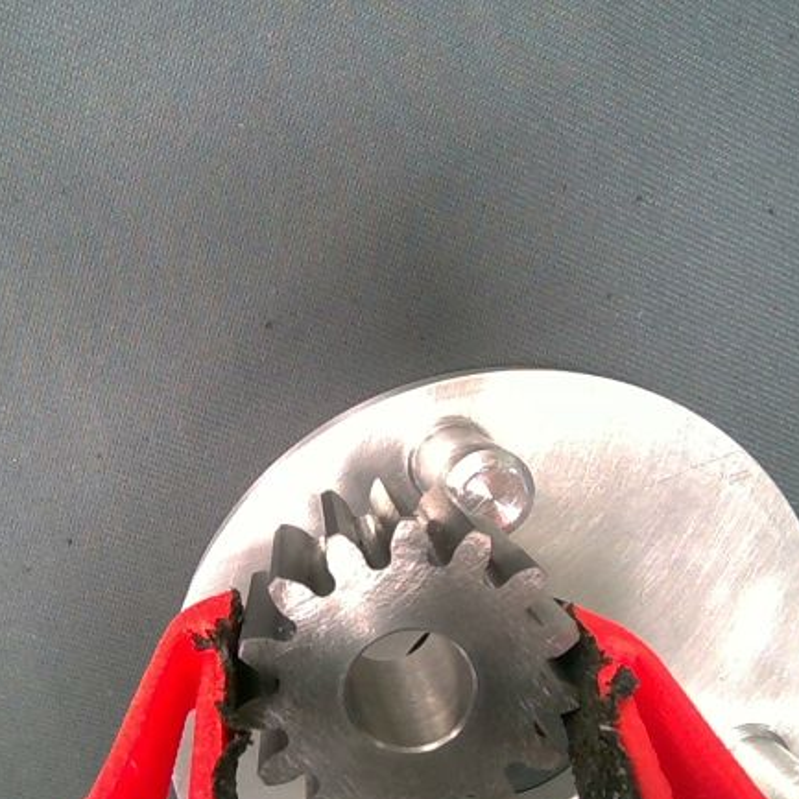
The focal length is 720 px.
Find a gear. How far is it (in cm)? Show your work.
Pixel: (408, 692)
Edges: (244, 659), (552, 668)
Apparent span = √((552 − 244)² + (668 − 659)²) = 308 px
True span ≈ 3.6 cm
Depth = focal length × true span ÷ apparent span = 720 × 3.6 ÷ 308 = 8.4 cm
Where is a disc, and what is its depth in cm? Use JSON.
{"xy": [652, 499], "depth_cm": 13.3}
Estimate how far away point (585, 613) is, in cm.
8.7
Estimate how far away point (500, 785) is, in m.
0.09
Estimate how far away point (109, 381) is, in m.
0.13
